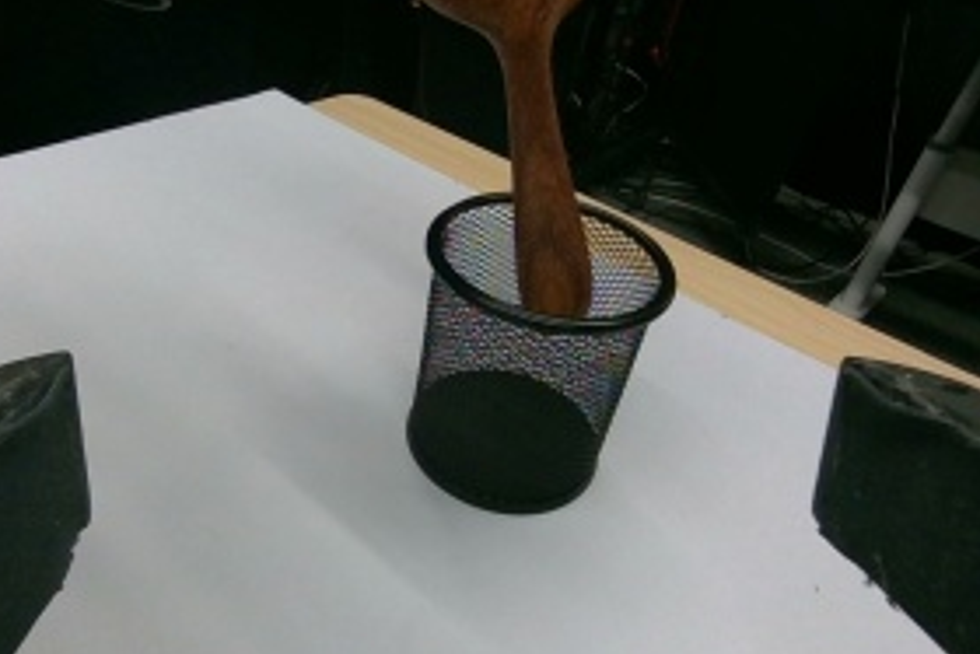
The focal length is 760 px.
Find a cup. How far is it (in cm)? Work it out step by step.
Pixel: (523, 372)
Edge pixels: (426, 345), (628, 367)
Size in the image = sqrt((628 - 426)**2 + (367 - 345)**2) = 203 px
True size ~ 7.2 cm
Depth = focal length * true size / size in the image = 760 * 7.2 / 203 = 27.0 cm
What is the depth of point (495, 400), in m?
0.270
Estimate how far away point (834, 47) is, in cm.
135.7
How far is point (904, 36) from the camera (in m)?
1.496
